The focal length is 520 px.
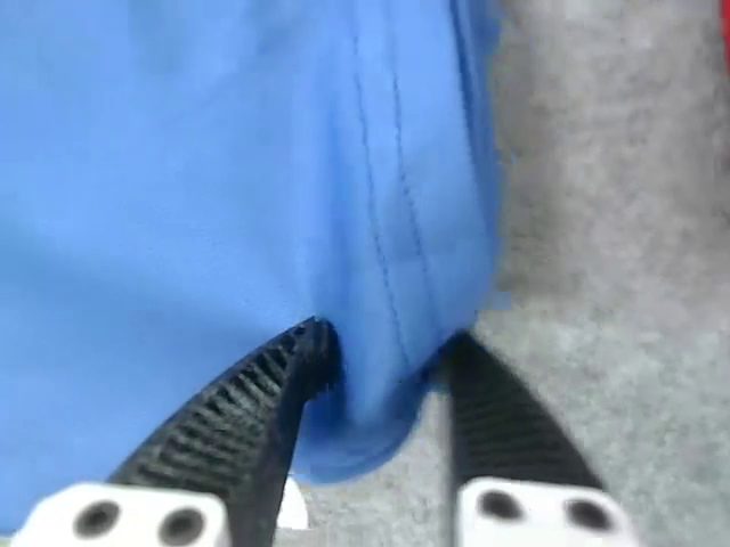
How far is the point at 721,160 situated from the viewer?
113mm

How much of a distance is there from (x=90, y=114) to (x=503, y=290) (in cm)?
11.0

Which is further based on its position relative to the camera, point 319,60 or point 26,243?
point 26,243

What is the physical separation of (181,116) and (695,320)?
0.13 meters

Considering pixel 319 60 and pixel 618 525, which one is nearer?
pixel 618 525

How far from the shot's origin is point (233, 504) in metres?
0.08

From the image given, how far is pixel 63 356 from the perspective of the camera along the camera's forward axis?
5.96 inches

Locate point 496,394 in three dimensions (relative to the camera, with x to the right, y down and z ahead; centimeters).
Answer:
(2.8, 2.5, 10.3)

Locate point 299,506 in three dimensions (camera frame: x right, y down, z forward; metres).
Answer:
(-0.018, 0.075, 0.163)

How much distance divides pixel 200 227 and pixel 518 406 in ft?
0.29

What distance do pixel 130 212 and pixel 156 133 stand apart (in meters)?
0.02

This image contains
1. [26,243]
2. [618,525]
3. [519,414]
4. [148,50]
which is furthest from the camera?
[26,243]

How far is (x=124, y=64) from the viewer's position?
121mm

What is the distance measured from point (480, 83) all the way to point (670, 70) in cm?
3.9

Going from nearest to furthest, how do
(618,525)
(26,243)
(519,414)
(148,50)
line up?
(618,525) < (519,414) < (148,50) < (26,243)

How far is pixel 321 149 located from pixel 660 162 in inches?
3.00

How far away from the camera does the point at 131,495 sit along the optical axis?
0.08m

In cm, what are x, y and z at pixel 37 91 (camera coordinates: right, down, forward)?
(-7.7, -4.2, 12.4)

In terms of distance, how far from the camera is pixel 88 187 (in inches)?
5.21

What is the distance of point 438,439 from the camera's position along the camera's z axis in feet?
0.48

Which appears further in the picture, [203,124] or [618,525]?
[203,124]

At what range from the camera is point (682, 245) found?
0.394 feet

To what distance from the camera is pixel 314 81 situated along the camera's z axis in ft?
0.39
